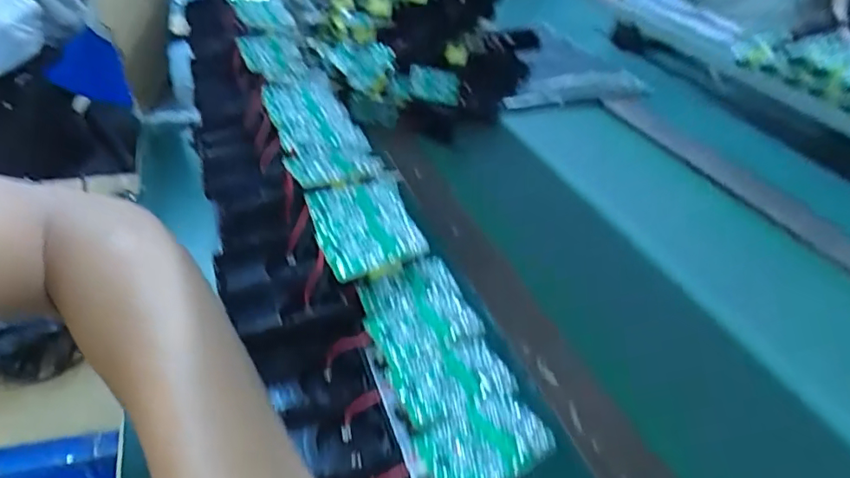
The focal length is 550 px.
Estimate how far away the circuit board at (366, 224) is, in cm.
36.1
